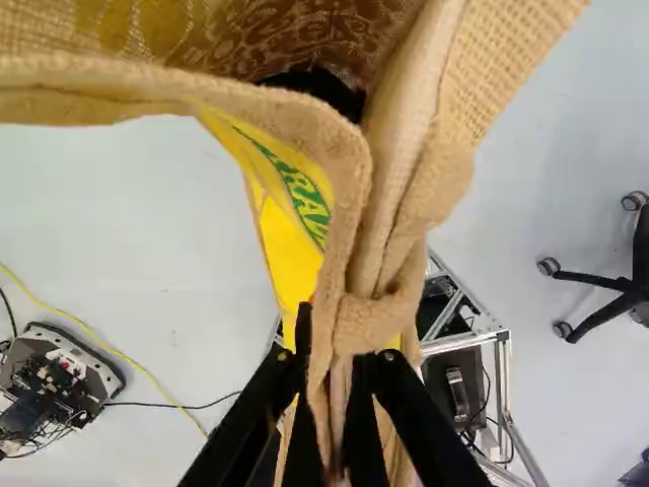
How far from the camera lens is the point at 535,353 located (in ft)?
3.92

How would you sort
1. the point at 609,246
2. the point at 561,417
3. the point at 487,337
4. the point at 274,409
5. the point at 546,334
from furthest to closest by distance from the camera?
1. the point at 561,417
2. the point at 546,334
3. the point at 609,246
4. the point at 487,337
5. the point at 274,409

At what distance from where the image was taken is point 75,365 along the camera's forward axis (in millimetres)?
1128

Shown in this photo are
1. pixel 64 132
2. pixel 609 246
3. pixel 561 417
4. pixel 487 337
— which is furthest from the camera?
pixel 561 417

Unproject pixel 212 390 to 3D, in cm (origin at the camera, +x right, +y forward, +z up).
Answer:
(-66.3, 134.1, -76.0)

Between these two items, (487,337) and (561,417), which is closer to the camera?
(487,337)

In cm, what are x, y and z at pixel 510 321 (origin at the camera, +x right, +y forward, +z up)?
(82.6, 112.0, -31.7)

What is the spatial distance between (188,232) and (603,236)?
1669 mm

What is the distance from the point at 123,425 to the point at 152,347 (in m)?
0.76

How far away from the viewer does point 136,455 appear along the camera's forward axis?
160.0 centimetres

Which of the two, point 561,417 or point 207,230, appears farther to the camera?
point 561,417

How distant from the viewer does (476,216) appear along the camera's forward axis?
936 mm

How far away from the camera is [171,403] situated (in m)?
1.39

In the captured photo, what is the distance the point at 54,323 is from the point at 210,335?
0.78 m

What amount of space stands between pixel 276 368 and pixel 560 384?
5.996ft

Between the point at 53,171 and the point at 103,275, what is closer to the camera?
the point at 53,171

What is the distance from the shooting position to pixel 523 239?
3.166 feet

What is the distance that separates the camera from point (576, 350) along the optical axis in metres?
1.19

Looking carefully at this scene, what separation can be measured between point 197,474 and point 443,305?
0.65 meters

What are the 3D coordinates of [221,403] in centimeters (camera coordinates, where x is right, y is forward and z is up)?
(-63.3, 138.5, -86.1)

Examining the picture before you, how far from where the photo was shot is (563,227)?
940 millimetres

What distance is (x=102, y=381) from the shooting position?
3.894ft

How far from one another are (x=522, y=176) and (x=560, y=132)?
0.17 m
